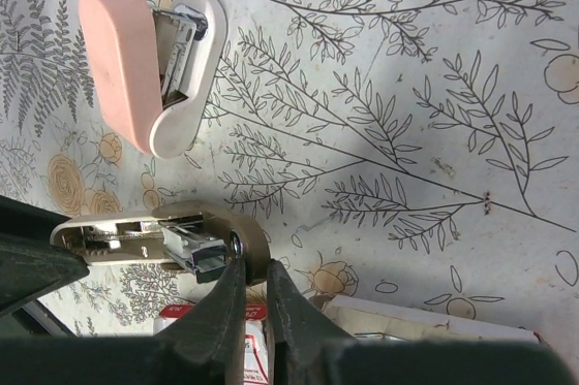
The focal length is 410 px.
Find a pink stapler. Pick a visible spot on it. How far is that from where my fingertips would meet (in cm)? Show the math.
Where the fingertips would meet: pixel (257, 271), depth ≈ 14.9 cm
Pink stapler: pixel (153, 56), depth ≈ 14.1 cm
Ahead = object depth − fingertip depth = 14.1 − 14.9 = -0.8 cm
Right of the fingertips ≈ -3.6 cm
Down from the fingertips ≈ -7.6 cm
Straight-line distance = √(ahead² + right² + down²) = √((-0.8)² + (-3.6)² + (-7.6)²) = 8.4 cm
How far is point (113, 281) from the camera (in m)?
0.25
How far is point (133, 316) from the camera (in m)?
0.25
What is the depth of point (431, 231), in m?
0.14
